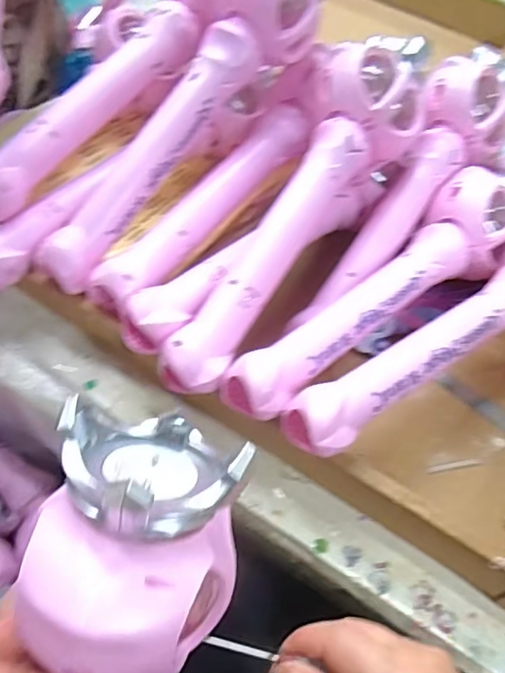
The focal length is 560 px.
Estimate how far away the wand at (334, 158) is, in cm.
44.9
